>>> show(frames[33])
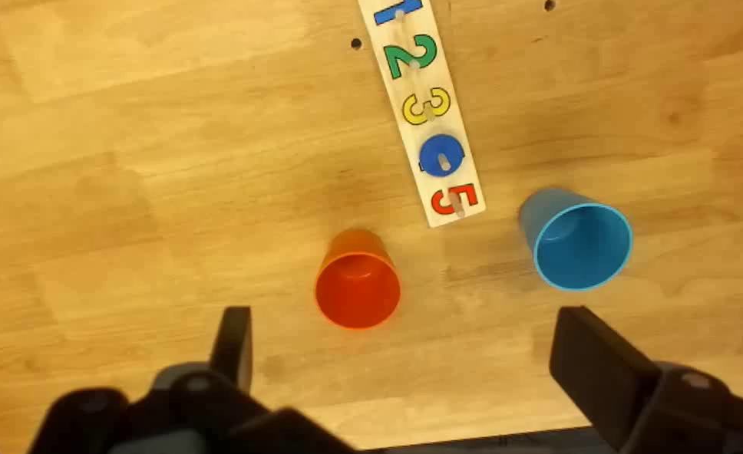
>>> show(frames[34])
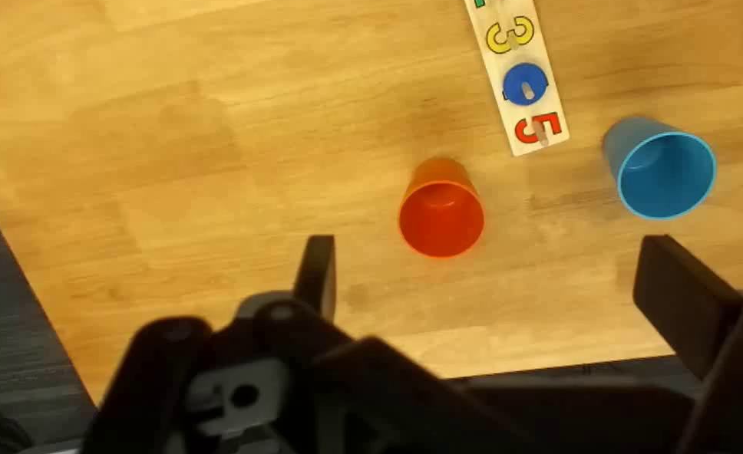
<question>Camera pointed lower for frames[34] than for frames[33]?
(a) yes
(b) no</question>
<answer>(a)</answer>
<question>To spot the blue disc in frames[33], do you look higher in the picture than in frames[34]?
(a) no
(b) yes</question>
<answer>(a)</answer>
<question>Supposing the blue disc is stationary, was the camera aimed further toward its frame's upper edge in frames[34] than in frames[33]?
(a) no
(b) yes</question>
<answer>(a)</answer>
